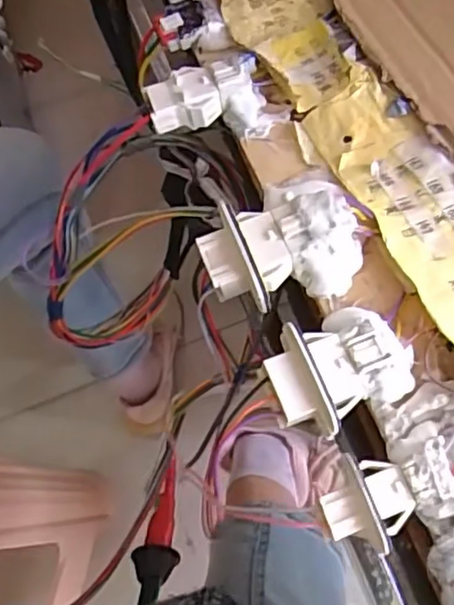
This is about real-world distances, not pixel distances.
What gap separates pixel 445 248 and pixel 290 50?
122 millimetres

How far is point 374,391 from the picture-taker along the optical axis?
217mm

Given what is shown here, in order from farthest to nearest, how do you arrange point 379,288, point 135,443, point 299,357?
1. point 135,443
2. point 379,288
3. point 299,357

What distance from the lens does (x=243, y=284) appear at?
0.239m

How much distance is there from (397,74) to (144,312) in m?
0.314

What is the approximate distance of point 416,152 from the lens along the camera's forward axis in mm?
255

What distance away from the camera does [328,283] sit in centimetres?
23.7

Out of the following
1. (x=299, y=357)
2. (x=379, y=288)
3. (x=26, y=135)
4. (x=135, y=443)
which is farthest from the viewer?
(x=135, y=443)

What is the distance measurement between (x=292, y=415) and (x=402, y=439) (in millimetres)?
41

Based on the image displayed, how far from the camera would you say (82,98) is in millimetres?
1352

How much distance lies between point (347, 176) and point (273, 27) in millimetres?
93

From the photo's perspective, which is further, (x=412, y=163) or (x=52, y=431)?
(x=52, y=431)

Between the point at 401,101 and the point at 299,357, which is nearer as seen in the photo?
the point at 299,357

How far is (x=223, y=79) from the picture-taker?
26.3 centimetres

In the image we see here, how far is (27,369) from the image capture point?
42.49 inches

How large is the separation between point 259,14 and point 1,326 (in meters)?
0.916

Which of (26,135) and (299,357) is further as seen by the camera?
(26,135)

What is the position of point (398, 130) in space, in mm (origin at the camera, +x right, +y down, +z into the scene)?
(77, -77, 262)

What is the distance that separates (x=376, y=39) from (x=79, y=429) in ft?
2.840

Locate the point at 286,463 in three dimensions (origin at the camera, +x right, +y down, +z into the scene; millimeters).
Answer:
(64, 164, 653)

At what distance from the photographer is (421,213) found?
0.242 meters

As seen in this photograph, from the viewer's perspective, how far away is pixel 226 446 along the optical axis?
2.360 ft

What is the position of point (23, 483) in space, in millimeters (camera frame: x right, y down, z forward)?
(-238, 213, 799)
